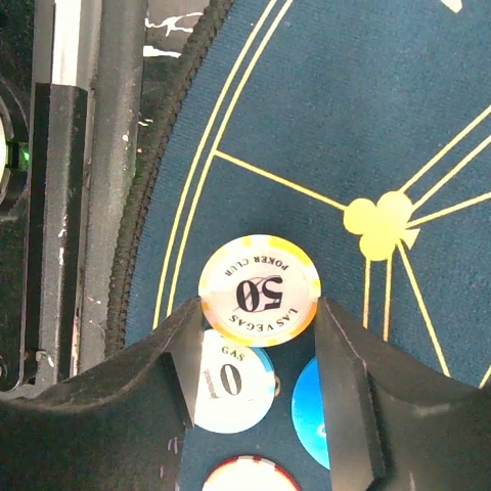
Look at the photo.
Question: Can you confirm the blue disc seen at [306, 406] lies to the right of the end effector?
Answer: yes

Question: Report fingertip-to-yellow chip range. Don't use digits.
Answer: one centimetre

